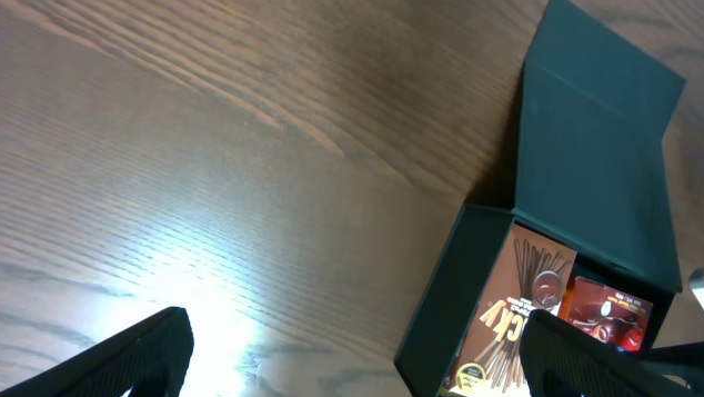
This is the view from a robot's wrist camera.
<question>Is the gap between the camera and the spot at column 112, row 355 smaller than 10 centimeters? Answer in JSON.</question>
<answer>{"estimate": true}</answer>
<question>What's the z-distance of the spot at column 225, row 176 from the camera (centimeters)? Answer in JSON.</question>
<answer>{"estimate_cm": 32.5}</answer>
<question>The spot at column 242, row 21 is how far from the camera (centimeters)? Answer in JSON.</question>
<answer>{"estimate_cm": 31.7}</answer>
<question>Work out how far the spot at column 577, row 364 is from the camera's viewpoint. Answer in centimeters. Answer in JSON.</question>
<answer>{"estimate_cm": 7.0}</answer>
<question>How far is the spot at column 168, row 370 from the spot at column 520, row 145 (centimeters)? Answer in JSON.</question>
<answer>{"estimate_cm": 31.9}</answer>
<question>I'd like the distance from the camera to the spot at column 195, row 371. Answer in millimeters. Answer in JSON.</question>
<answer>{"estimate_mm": 333}</answer>
